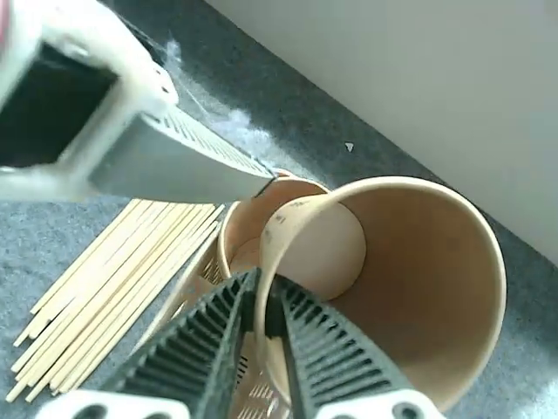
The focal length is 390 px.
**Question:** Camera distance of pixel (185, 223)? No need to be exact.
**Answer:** 39 cm

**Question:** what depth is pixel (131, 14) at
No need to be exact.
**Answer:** 53 cm

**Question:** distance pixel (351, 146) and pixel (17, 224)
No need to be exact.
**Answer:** 36 cm

